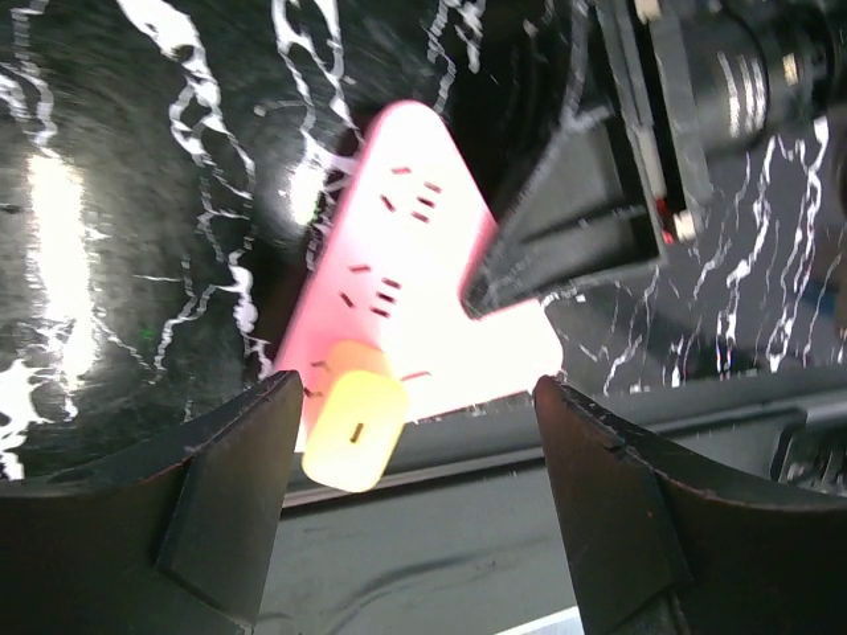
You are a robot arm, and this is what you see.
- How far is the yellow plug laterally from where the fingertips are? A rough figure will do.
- 2 cm left
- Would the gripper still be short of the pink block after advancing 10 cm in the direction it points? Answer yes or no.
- No
